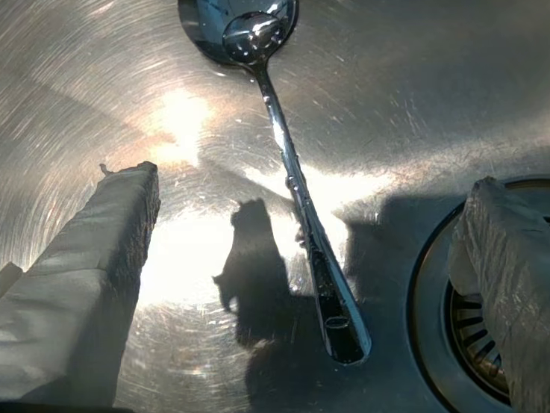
distance from camera to the spoon at (275, 123):
235mm
the spot at (263, 199) camera depth:
236mm
the spot at (251, 227) observed depth:
235mm
depth at the spot at (169, 296):
236mm
distance from the spoon at (275, 123) to the spot at (263, 199):
38mm
distance from camera to the spot at (20, 19):
244mm
